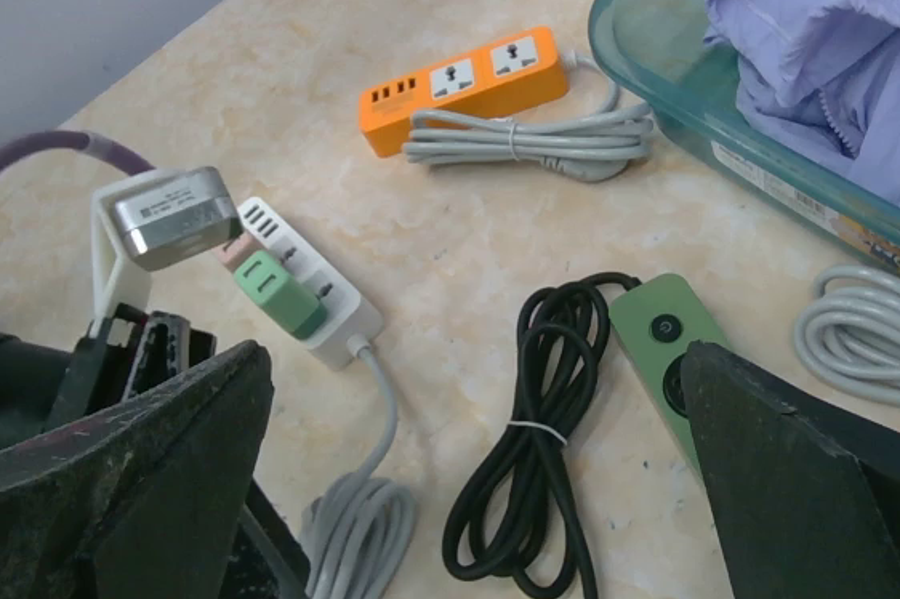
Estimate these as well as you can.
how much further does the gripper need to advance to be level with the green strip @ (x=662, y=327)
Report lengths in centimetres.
Approximately 12.3cm
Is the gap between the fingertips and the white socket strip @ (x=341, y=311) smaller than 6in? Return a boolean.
False
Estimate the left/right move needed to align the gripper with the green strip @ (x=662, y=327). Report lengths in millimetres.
88mm right
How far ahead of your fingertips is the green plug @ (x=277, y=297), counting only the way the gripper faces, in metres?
Approximately 0.159m
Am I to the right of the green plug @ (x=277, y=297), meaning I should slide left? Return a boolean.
True
